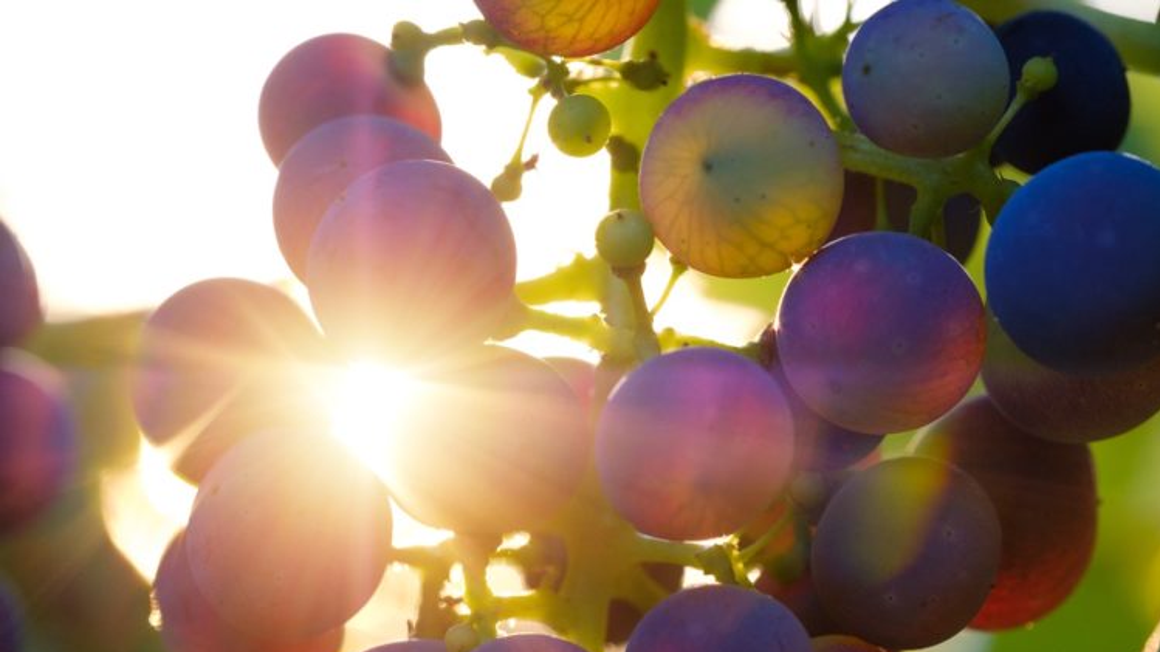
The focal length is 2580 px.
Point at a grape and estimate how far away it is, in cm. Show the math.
Location: (1022, 508)
Opposite edges: (982, 397), (1058, 603)
Size in the image = sqrt((1058 - 982)**2 + (603 - 397)**2) = 220 px
True size ~ 1.6 cm
Depth = focal length * true size / size in the image = 2580 * 1.6 / 220 = 18.8 cm
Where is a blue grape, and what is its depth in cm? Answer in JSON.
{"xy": [1097, 264], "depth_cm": 15.6}
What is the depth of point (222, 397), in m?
0.18
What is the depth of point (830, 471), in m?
0.17
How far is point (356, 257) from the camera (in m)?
0.16
